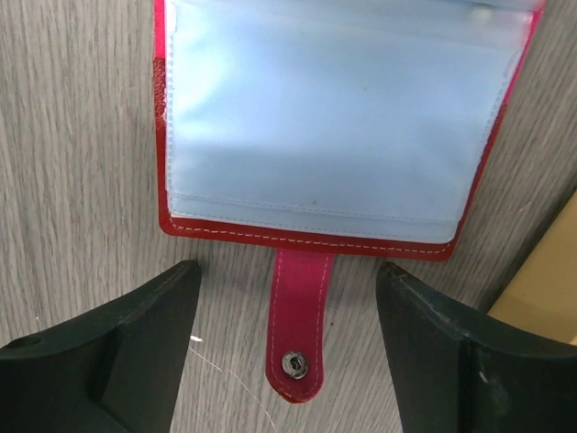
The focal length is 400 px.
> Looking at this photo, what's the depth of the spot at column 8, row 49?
About 0.116 m from the camera.
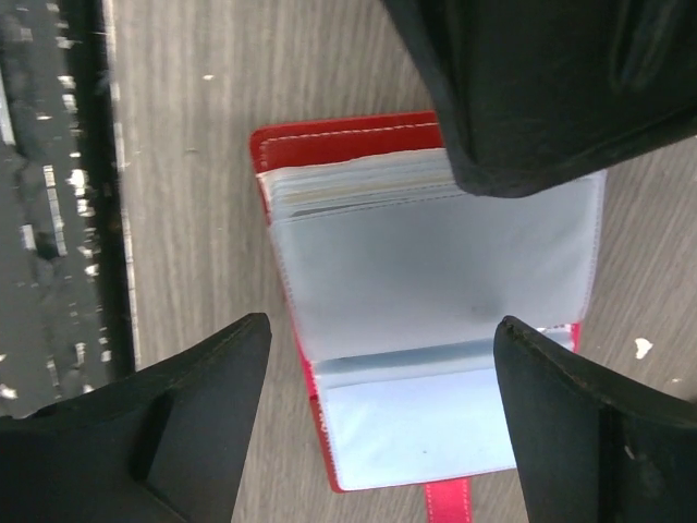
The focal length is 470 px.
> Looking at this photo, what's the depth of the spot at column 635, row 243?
About 0.154 m from the camera.
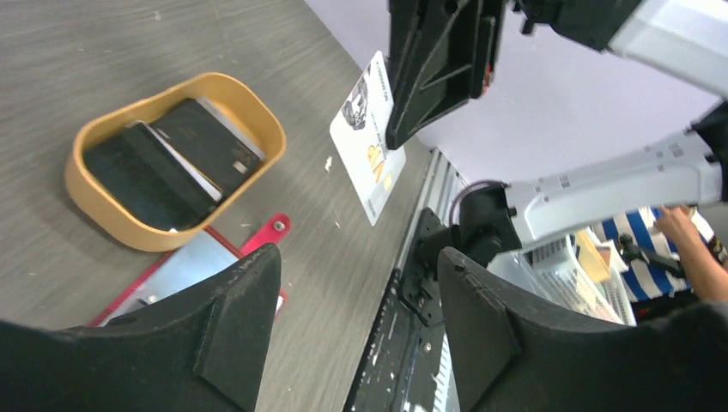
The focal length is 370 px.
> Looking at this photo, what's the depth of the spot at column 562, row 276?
About 0.821 m from the camera.
